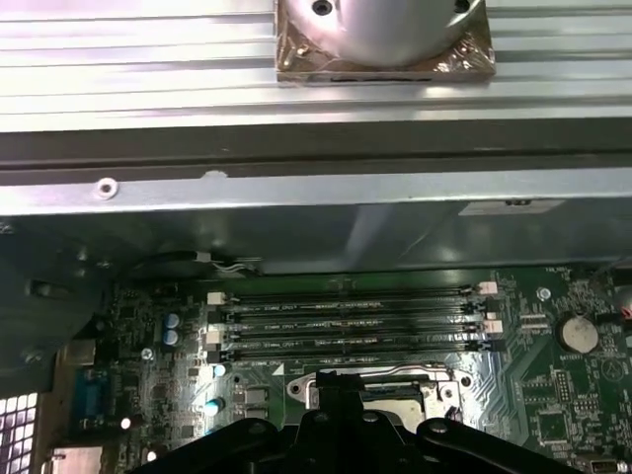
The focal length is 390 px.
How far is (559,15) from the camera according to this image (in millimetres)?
302

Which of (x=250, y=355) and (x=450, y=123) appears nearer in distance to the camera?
(x=450, y=123)

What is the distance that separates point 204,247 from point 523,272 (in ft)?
0.61

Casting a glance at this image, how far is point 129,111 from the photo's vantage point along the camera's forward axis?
0.28 meters

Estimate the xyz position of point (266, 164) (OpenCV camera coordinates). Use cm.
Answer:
(-1.1, -1.7, 8.6)

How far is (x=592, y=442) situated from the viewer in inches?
8.34

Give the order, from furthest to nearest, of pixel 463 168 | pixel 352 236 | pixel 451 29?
pixel 451 29 → pixel 352 236 → pixel 463 168

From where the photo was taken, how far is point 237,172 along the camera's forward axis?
0.09 metres

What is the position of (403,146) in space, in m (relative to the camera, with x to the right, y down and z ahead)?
(0.019, -0.021, 0.086)

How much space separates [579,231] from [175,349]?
0.688 ft

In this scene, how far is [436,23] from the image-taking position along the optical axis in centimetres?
26.2

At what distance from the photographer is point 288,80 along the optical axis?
28.7cm

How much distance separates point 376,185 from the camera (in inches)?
3.33

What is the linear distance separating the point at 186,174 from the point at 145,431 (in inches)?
7.26

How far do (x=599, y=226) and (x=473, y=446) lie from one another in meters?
0.11

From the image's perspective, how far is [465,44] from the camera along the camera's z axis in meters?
0.28

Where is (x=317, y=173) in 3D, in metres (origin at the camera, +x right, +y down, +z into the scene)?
(0.000, -0.015, 0.085)

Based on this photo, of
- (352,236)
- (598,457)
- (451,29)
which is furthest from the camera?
(451,29)

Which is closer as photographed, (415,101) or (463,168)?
(463,168)

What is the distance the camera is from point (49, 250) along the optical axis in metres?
0.14

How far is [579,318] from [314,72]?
0.765ft

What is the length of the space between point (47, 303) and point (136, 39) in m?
0.23

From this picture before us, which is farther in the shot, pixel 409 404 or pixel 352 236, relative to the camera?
pixel 409 404
